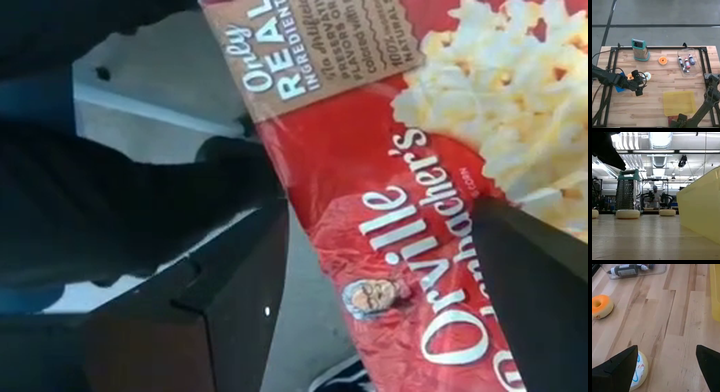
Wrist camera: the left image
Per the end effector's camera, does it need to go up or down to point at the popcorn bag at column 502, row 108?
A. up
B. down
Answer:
A.
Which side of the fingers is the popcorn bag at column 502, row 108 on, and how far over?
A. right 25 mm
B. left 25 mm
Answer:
A.
